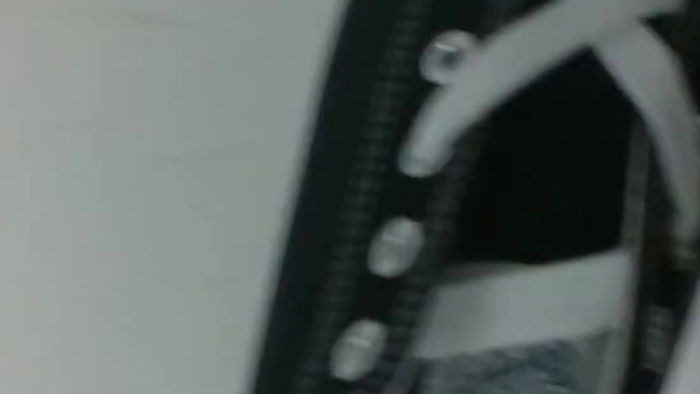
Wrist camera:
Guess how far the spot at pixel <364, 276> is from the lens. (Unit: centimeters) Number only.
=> 19.4
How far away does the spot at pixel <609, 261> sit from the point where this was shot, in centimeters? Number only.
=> 18.3
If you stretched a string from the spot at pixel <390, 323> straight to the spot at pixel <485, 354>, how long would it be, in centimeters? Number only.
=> 1.7
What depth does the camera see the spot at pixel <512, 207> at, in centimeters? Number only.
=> 18.8
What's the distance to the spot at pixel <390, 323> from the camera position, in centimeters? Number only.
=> 18.7
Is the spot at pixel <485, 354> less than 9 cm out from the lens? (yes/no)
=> No
